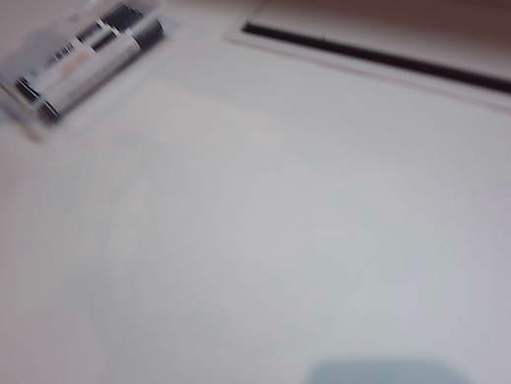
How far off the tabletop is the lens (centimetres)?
25.4 cm
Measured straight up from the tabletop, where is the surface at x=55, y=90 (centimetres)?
1.7 cm
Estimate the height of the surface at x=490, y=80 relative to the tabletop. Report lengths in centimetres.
0.0 cm
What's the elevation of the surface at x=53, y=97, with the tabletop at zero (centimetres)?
1.7 cm
